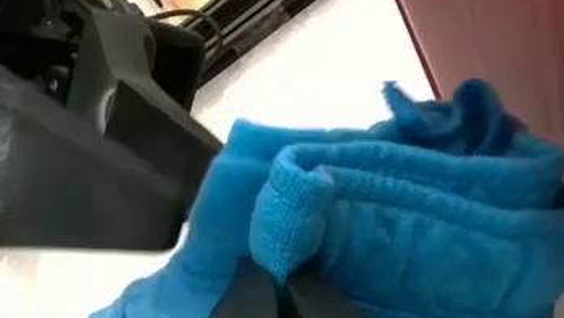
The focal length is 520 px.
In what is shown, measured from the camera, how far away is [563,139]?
184 millimetres

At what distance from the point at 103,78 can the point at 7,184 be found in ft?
0.147

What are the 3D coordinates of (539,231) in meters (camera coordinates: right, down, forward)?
(0.053, 0.015, 0.113)

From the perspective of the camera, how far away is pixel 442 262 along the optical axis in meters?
0.108

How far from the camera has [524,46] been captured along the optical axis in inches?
6.45

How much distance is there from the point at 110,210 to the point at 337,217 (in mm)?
43

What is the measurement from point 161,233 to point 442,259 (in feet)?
0.184

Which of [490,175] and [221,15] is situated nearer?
[490,175]

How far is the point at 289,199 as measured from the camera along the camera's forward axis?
96 mm

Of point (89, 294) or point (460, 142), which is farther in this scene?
point (89, 294)

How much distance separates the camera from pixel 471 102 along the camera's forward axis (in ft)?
0.440

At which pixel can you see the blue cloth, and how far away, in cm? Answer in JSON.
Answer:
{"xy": [413, 223], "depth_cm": 10.7}

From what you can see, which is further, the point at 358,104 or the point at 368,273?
the point at 358,104

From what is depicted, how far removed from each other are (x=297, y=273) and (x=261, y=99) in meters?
0.308

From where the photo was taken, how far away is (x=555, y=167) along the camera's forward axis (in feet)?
0.393

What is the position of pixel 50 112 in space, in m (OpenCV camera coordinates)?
(-0.044, -0.009, 0.095)

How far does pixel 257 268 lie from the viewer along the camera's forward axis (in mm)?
96

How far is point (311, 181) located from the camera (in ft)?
0.312
